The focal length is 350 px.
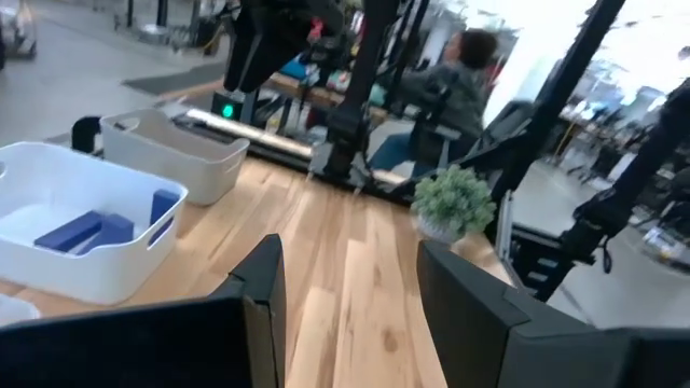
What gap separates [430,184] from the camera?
65.1 centimetres

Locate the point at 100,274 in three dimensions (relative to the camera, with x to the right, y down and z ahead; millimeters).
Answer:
(-228, 71, 319)

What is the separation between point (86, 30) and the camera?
448.9cm

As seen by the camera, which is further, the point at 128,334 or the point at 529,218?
the point at 529,218

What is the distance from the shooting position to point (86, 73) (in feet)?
11.029

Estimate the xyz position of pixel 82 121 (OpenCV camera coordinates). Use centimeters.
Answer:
(-45.1, -12.9, 58.8)

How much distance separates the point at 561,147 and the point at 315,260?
487.1 cm

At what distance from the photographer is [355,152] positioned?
0.773m

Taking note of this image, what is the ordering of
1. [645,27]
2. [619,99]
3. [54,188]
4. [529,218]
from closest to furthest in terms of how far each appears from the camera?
[54,188], [529,218], [645,27], [619,99]

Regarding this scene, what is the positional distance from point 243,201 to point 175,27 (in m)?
5.437

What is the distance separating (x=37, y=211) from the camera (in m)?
0.419

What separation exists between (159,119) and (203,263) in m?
0.331

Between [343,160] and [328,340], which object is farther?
[343,160]

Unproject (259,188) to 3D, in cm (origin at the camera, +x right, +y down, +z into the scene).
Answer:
(-16.6, -1.7, 65.9)

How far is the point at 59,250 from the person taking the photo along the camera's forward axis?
0.368m

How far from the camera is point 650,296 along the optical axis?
123.06 inches

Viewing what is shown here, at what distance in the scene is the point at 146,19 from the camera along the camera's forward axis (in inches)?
190.87

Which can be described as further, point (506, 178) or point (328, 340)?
point (506, 178)

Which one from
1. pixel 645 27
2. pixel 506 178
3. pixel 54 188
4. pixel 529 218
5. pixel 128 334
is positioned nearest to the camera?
pixel 128 334

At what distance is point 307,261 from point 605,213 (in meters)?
0.701

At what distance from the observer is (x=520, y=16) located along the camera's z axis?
130.84 inches

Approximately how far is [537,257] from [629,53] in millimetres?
4517

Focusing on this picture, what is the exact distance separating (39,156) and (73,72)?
382.9 cm
